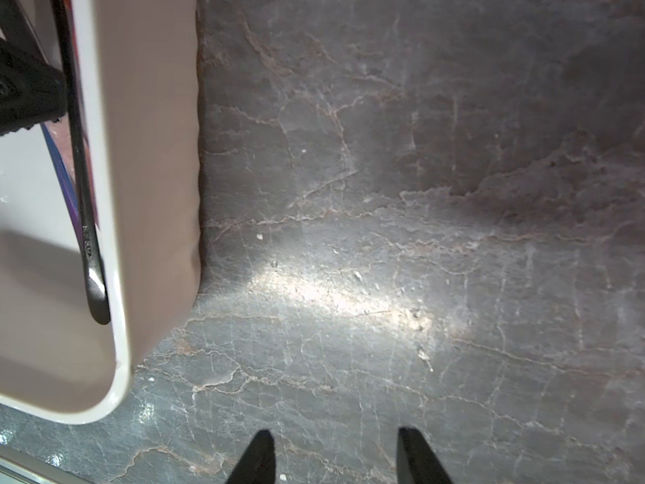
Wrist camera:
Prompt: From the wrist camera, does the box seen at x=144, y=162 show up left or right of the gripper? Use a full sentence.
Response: The side of the gripper that the box seen at x=144, y=162 is on is the left.

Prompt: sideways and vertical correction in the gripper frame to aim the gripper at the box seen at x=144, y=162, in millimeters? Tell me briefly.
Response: It's 66 millimeters left and 60 millimeters up.

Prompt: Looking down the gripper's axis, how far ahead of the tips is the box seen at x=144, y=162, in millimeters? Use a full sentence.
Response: To be level with the box seen at x=144, y=162, the gripper must still advance 57 millimeters.

